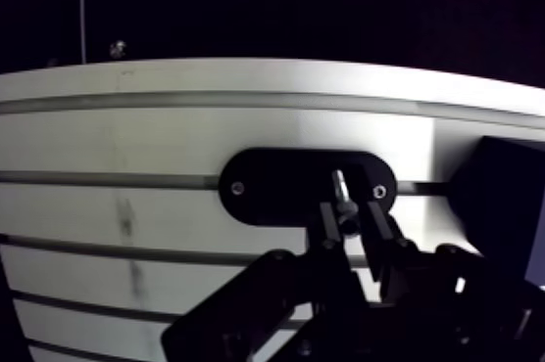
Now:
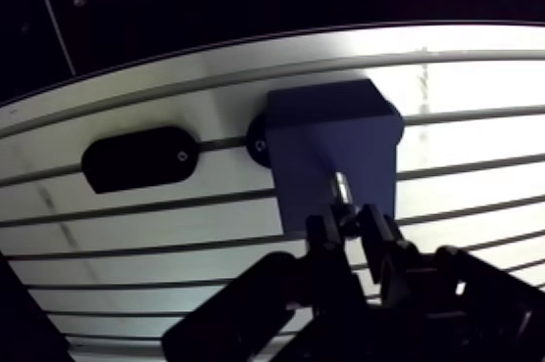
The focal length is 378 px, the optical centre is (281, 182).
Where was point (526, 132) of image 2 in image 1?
out of view
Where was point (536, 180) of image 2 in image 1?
out of view
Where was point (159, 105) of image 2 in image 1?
[364, 120]
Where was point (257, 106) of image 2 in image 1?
[469, 150]
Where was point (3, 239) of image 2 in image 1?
[19, 264]
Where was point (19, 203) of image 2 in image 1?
[71, 215]
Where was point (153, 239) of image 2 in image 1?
hidden
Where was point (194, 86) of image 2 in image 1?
[407, 110]
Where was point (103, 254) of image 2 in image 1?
hidden
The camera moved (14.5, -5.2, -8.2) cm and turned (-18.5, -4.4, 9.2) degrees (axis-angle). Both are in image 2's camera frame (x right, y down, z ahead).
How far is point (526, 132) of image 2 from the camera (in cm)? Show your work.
In image 1: out of view, so can't triangulate
Estimated depth ≈ 28.0 cm
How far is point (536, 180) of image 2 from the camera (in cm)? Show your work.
In image 1: out of view, so can't triangulate
Estimated depth ≈ 30.7 cm
